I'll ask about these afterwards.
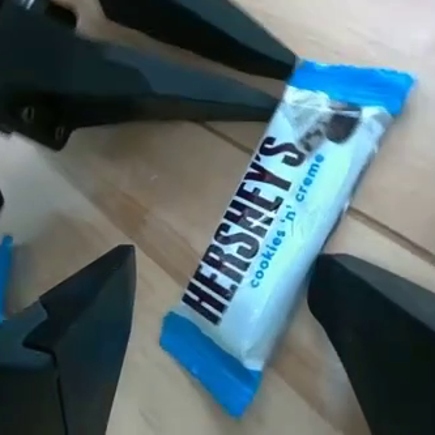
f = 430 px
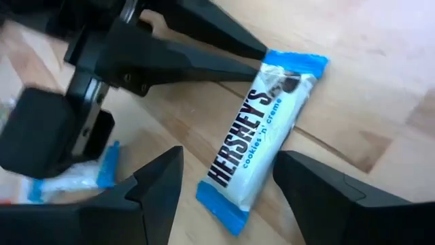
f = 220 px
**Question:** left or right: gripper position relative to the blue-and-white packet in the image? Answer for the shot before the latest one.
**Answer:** Left

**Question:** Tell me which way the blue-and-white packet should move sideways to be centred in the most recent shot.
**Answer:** Left

